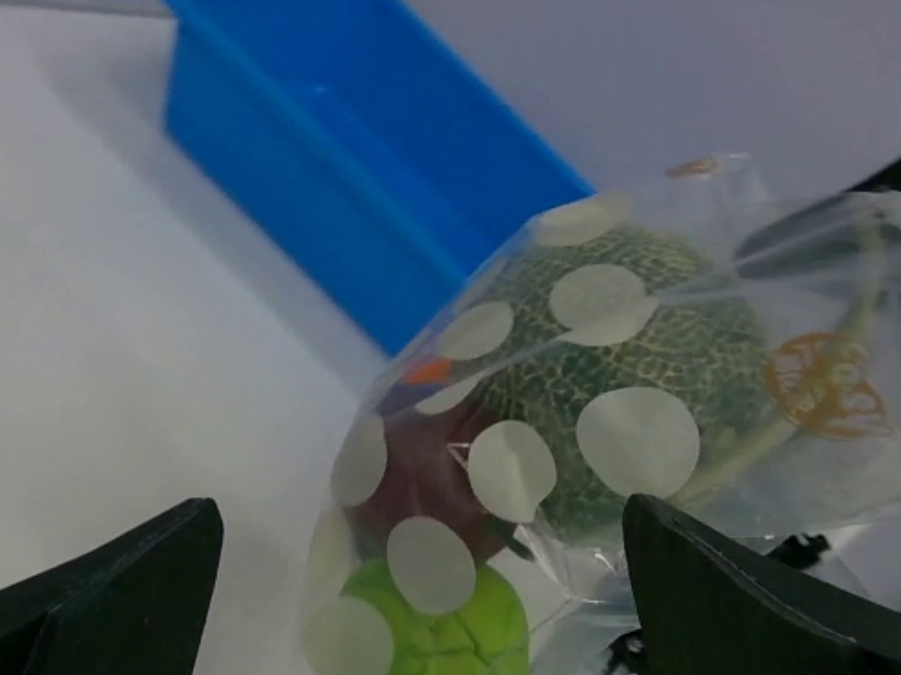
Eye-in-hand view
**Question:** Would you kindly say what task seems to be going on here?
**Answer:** The gripper seems to be approaching a bag of produce-like items, perhaps to pick it up or handle its contents.

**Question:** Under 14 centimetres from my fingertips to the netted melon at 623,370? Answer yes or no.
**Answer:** Yes

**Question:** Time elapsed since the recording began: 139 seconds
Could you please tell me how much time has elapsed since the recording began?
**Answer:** 139 seconds have elapsed since the recording began.

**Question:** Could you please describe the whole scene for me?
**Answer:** A clear plastic bag with pale round dots and a small orange print lies over several items, including a green patterned melon-like object, a dark reddish item and a bright green one. An open container stands behind it on a pale surface. Two black gripper fingers reach in from the bottom of the view.

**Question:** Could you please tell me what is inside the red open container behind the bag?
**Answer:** The container is blue, and it looks empty.

